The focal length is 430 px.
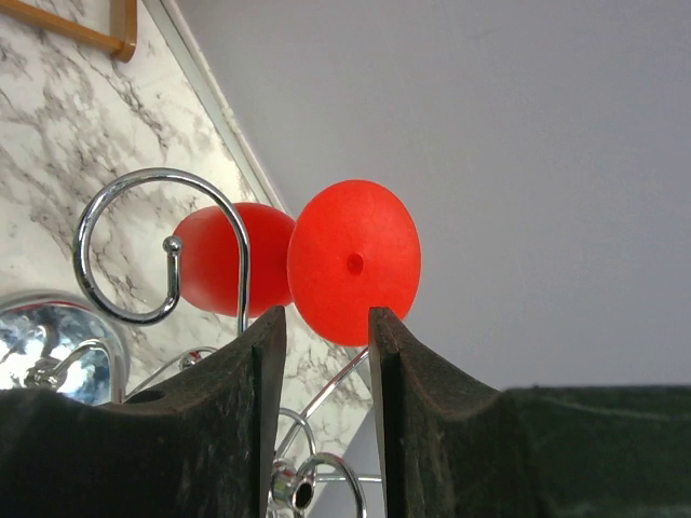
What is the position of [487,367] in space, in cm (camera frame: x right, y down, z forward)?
(20.1, 15.3, 61.0)

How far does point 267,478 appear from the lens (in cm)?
10.6

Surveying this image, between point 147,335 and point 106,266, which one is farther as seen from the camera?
point 147,335

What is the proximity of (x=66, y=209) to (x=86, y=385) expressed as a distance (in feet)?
0.543

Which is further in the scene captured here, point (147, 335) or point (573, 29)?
point (147, 335)

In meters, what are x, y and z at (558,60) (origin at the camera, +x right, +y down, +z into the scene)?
(0.171, -0.162, 0.341)

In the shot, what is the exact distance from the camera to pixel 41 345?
1.191ft

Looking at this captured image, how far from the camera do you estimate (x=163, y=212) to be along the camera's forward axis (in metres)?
0.472

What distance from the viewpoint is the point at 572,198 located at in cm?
40.2

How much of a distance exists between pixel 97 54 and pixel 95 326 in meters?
0.273

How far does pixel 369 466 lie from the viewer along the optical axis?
0.699m

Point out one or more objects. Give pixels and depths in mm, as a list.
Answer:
- bowl (221, 275): 255 mm

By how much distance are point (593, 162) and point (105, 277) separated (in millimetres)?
475

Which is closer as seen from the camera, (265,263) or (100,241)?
(265,263)

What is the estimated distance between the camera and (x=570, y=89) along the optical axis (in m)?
0.349

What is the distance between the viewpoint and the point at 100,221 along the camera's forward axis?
1.383 feet

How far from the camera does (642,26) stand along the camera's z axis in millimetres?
302

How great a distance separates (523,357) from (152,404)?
22.40 inches
